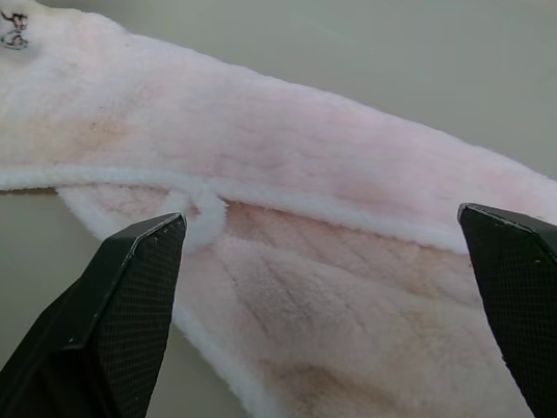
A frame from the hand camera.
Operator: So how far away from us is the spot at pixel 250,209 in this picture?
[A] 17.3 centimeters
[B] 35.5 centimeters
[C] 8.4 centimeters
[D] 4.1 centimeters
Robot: [A]
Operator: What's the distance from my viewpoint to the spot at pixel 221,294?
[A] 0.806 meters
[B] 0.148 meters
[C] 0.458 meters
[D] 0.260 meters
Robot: [B]
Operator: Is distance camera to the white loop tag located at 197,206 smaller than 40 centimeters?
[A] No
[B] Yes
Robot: [B]
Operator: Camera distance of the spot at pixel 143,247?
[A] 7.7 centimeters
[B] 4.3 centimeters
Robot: [A]
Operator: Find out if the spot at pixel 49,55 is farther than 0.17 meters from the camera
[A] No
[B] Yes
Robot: [B]
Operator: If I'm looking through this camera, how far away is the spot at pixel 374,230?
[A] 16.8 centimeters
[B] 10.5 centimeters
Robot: [A]
